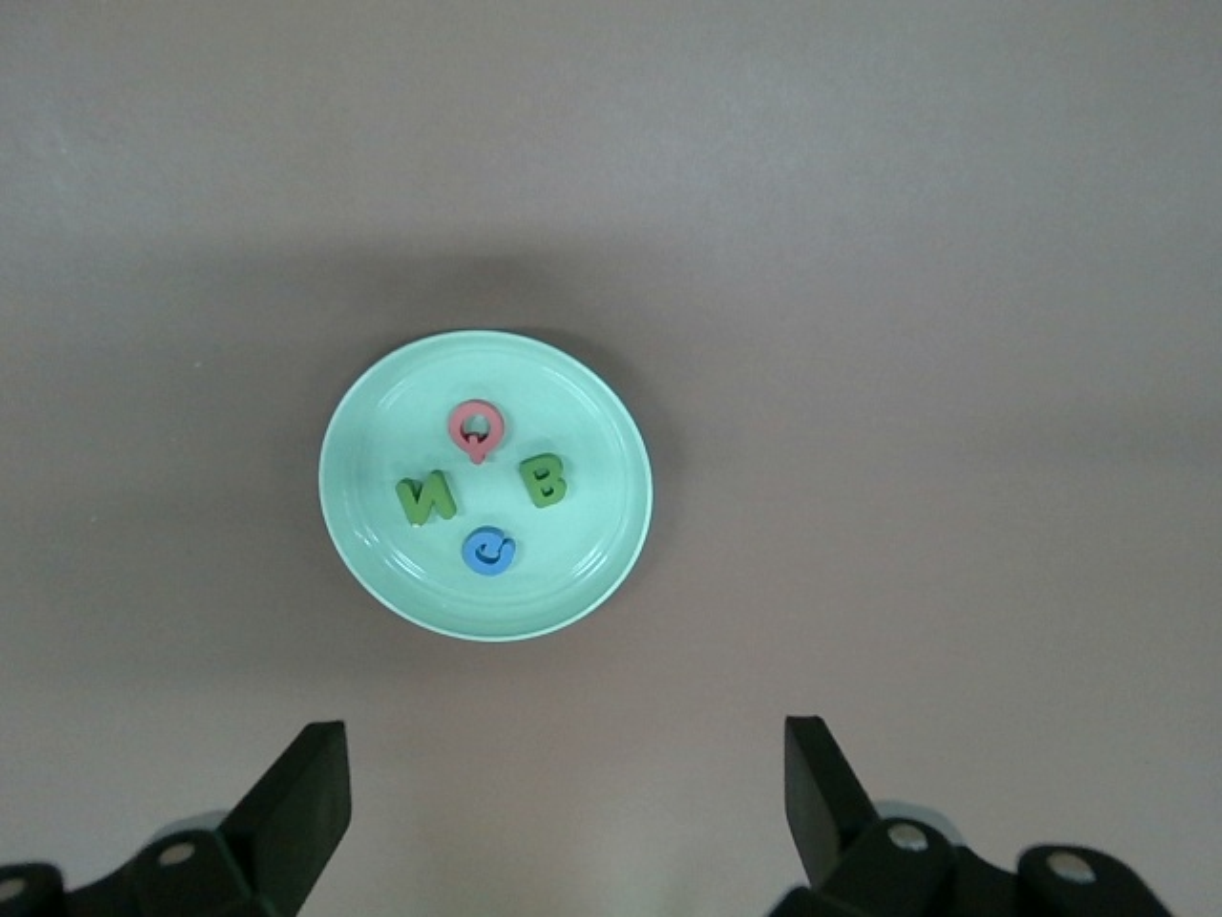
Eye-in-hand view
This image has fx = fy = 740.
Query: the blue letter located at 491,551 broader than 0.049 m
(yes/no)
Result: No
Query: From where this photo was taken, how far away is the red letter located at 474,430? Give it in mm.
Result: Close to 449 mm.
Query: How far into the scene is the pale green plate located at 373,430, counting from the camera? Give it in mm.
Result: Its depth is about 445 mm.
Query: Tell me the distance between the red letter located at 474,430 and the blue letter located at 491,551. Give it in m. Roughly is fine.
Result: Best guess: 0.08 m.
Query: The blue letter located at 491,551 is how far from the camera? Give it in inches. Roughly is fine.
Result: About 19 in.
